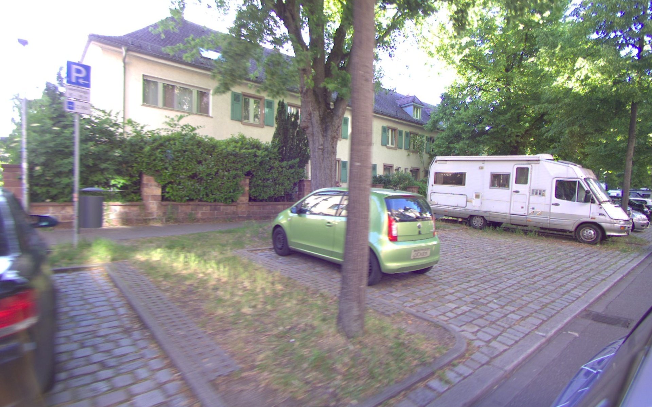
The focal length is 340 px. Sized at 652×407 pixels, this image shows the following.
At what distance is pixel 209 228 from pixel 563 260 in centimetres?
926

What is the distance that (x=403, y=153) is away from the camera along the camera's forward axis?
25.8 m

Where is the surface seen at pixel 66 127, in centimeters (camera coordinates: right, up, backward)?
(-734, 201, -968)

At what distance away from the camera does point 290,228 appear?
22.1 ft

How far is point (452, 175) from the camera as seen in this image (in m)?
15.8

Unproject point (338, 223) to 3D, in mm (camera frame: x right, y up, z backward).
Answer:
(277, -377, -5639)

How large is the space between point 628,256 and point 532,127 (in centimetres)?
1466

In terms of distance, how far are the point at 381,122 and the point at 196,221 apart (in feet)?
32.9

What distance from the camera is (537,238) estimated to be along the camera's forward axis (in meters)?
11.1

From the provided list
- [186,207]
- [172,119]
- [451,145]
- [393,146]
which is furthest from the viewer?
[393,146]

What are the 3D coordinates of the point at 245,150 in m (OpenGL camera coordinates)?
(-2.90, 1.81, -12.87)

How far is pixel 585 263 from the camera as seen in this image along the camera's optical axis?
24.8 feet

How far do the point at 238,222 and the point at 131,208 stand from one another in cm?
328

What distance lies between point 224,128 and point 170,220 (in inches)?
267

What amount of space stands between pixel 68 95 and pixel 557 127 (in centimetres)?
1657

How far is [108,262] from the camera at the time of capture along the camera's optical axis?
5551mm

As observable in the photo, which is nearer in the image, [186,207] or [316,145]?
[316,145]

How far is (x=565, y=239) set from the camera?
37.2 ft

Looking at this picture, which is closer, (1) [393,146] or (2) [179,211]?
(2) [179,211]

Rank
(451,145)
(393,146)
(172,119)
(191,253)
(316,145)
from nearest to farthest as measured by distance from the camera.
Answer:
1. (191,253)
2. (316,145)
3. (172,119)
4. (451,145)
5. (393,146)

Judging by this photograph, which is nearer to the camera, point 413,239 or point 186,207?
point 413,239

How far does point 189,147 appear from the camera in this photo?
37.4 ft

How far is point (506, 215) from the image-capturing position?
12.8 metres
